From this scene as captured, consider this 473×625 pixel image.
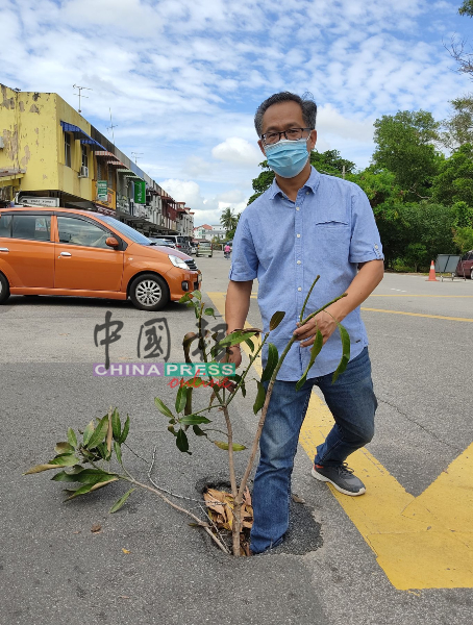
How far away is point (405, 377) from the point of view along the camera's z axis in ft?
16.9

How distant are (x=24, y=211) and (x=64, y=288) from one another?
4.70 feet

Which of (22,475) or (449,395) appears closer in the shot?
(22,475)

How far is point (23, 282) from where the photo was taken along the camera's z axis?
29.4ft

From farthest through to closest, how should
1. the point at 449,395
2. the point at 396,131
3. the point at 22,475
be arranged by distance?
1. the point at 396,131
2. the point at 449,395
3. the point at 22,475

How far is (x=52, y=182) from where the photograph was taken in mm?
24094

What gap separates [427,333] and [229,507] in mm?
5821

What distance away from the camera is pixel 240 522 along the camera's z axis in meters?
2.21

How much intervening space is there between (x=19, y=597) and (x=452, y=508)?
1.92 m

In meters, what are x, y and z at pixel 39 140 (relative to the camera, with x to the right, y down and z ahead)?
(-8.51, -7.43, 23.91)

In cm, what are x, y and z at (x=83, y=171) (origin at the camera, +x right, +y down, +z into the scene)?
(-757, -700, 2752)

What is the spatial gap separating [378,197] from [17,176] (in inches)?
860

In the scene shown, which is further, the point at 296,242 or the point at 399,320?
the point at 399,320

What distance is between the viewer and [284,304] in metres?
2.19

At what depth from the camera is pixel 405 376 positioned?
5188 millimetres

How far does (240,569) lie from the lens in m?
2.08

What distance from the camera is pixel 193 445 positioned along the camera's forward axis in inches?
131

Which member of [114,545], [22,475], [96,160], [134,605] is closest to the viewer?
[134,605]

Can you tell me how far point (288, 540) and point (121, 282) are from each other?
7056mm

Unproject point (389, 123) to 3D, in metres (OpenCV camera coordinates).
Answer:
(15.23, -18.87, 55.34)

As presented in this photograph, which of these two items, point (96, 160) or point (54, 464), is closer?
point (54, 464)

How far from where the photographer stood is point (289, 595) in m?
1.94

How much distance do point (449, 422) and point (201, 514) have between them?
215cm
